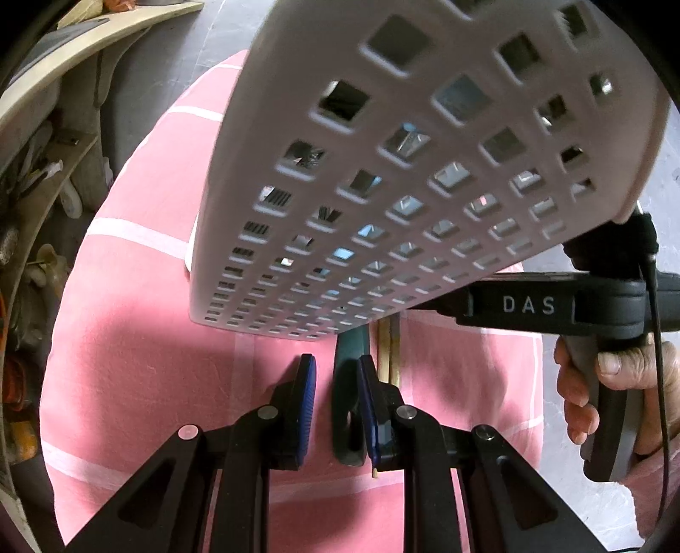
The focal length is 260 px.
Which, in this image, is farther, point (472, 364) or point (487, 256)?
point (472, 364)

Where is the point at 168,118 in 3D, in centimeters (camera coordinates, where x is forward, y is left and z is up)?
(10.1, 9.6, 10.1)

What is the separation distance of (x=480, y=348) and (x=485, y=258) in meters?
0.149

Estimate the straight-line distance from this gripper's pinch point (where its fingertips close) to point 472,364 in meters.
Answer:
0.110

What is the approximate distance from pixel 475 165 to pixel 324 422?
0.369 ft

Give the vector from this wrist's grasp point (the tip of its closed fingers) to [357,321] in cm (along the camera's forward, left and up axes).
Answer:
(-2.9, -0.9, 2.5)

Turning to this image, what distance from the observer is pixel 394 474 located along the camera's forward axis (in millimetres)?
110

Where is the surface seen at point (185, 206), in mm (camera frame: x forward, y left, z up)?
(94, 65, 38)

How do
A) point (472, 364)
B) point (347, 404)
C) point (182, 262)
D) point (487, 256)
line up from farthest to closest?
point (472, 364), point (347, 404), point (182, 262), point (487, 256)

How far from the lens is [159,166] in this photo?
0.300ft

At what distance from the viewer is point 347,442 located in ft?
0.338

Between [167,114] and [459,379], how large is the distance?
25.1 cm

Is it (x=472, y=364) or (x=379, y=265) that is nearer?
(x=379, y=265)

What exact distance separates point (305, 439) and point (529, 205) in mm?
94

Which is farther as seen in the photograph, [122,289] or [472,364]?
[472,364]

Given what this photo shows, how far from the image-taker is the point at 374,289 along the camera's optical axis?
80 mm

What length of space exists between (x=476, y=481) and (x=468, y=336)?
0.142 m

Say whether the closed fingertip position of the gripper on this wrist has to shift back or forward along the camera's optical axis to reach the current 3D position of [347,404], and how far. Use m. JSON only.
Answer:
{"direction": "back", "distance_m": 0.021}

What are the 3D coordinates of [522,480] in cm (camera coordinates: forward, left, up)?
(4.4, -5.1, -5.1)

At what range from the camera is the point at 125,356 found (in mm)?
66

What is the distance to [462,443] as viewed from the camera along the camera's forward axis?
0.066 metres

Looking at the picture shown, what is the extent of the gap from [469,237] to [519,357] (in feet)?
0.797

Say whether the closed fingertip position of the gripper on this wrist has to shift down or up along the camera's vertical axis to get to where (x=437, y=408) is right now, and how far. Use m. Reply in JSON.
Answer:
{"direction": "down", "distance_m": 0.034}

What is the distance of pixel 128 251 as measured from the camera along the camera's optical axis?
7.6 centimetres

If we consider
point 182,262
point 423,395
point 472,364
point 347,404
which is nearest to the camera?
point 182,262

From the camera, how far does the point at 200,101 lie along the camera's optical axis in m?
0.116

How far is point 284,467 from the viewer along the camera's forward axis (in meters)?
0.066
